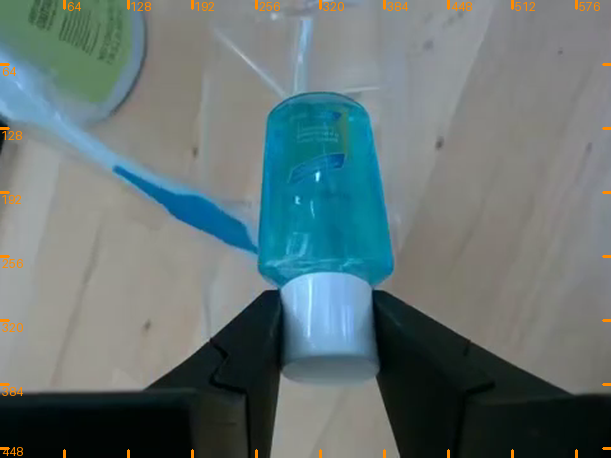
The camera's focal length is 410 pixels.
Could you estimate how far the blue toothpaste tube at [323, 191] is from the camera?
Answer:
I'd estimate 11.0 centimeters.
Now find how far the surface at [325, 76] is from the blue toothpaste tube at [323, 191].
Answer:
Straight line: 13.3 centimeters.
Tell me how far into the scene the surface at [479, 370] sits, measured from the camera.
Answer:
About 6.6 centimeters.
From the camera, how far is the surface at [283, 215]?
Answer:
11.0 centimeters or so.
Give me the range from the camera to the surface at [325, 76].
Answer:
That's 22.2 centimeters.
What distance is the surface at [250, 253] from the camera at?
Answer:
Looks like 23.3 centimeters.
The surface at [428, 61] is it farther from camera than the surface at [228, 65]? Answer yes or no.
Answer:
No.
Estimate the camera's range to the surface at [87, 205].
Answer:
Around 27.1 centimeters.
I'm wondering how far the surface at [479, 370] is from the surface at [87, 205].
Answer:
The distance is about 27.3 centimeters.
